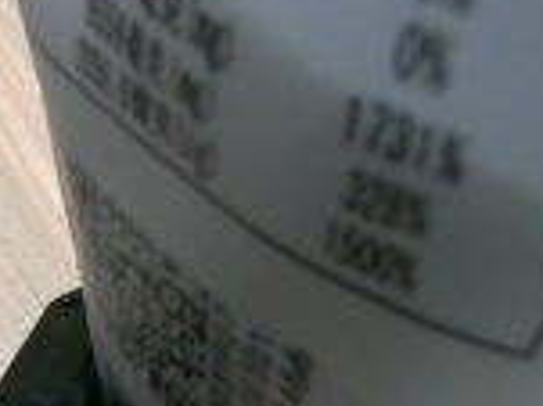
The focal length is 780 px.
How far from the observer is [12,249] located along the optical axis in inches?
10.07

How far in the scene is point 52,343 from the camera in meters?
0.090

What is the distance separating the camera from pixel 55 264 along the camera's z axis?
10.32 inches

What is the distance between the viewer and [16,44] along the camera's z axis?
317mm
